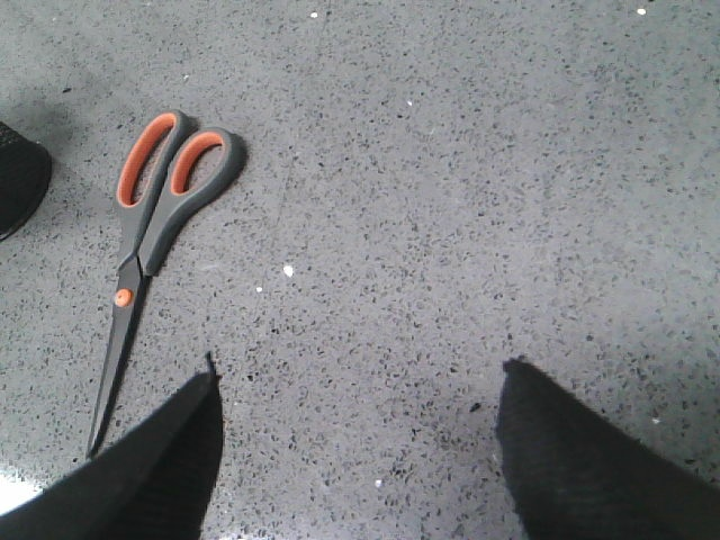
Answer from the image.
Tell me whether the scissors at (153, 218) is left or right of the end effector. Left
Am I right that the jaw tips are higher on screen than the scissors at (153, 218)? No
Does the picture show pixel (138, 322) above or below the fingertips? Above
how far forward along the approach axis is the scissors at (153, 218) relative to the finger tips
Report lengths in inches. Roughly 8.0 in
